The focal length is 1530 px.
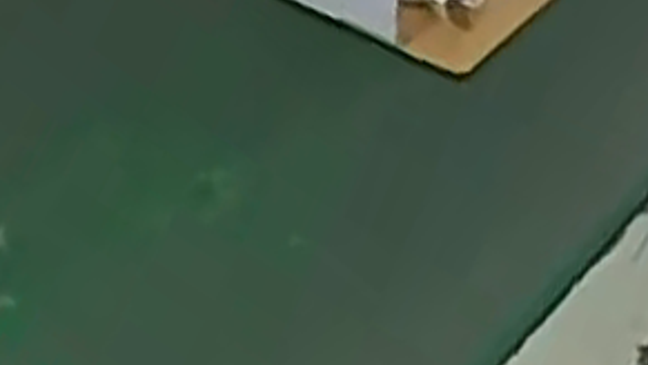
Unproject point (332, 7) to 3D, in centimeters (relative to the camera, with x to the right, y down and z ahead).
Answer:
(0.4, -7.9, 68.7)

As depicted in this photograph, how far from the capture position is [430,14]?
68.8cm

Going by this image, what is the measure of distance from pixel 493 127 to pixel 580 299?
14.0cm

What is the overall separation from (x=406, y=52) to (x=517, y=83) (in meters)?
0.058

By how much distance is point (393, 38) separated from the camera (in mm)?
676

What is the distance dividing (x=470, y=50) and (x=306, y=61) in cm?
7.5

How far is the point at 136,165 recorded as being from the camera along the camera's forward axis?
1.992 ft

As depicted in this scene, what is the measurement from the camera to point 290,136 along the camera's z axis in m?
0.706

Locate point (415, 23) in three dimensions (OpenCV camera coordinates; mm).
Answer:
(41, -71, 684)

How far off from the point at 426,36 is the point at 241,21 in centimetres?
8.9

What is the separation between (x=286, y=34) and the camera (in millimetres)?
702

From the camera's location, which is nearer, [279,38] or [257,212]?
[257,212]

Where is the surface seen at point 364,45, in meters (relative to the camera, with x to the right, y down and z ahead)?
(0.018, -0.061, 0.684)

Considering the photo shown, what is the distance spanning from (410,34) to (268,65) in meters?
0.070

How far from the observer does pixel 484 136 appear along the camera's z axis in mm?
695

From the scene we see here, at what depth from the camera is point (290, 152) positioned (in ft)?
2.291

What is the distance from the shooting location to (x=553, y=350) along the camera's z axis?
54.6 cm

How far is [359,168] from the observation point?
696mm

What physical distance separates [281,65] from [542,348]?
8.51 inches
